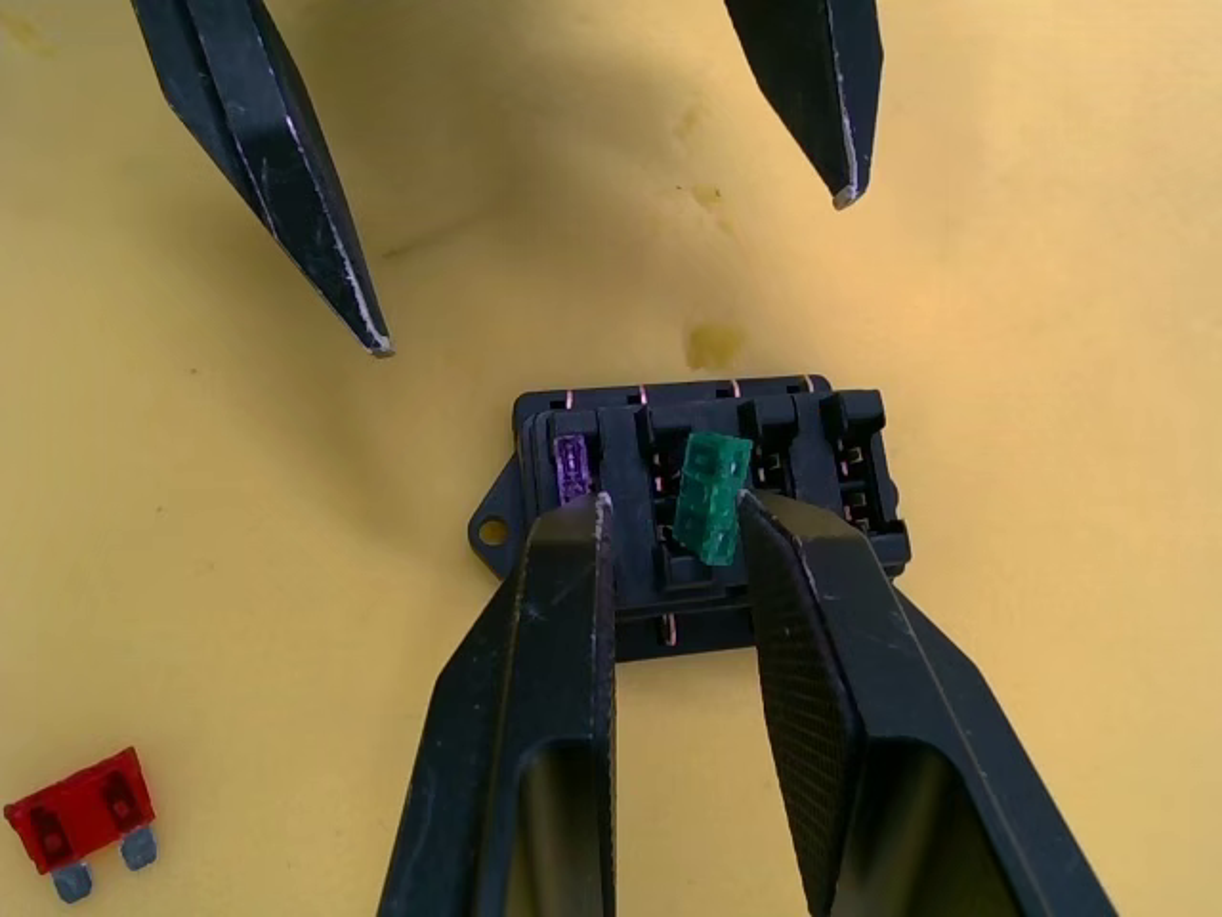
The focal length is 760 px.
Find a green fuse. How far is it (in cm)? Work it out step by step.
Pixel: (715, 459)
Endpoints: (700, 559), (720, 437)
Apparent span = √((720 - 700)² + (559 - 437)²) = 124 px
True span ≈ 1.9 cm
Distance = focal length · true span / apparent span = 760 · 1.9 / 124 = 11.6 cm
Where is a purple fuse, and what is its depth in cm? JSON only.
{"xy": [569, 463], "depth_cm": 12.5}
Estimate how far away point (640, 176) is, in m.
0.166
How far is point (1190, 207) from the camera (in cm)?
19.1
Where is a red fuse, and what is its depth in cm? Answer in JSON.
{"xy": [100, 807], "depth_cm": 11.8}
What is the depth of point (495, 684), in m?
0.065
